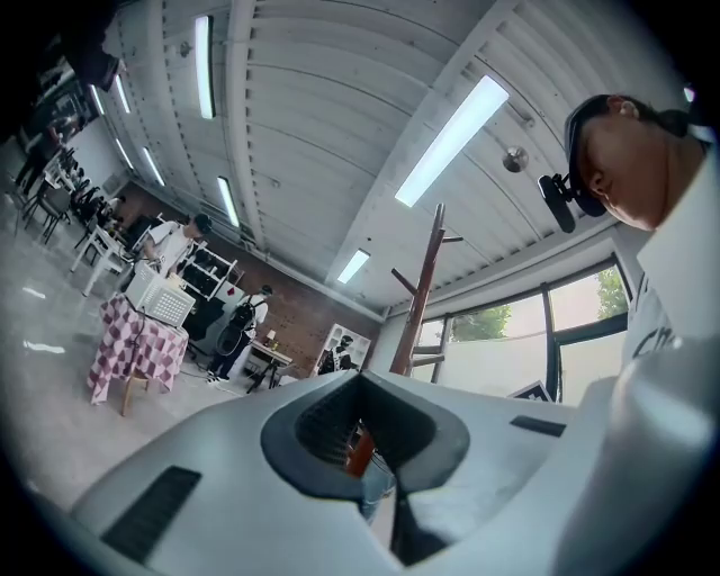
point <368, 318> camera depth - 176in.
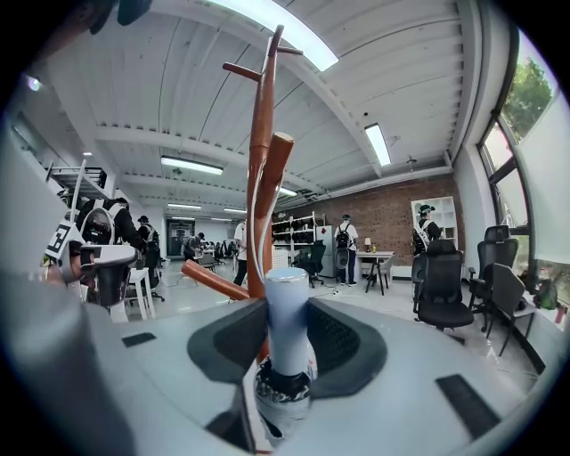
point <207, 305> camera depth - 80in.
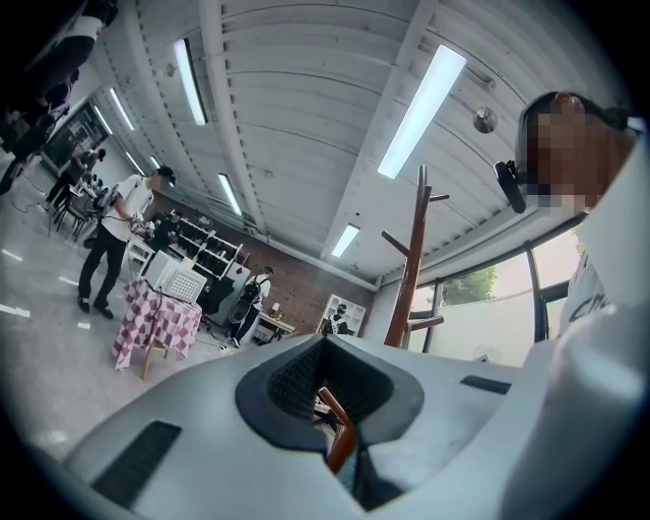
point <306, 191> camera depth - 97in.
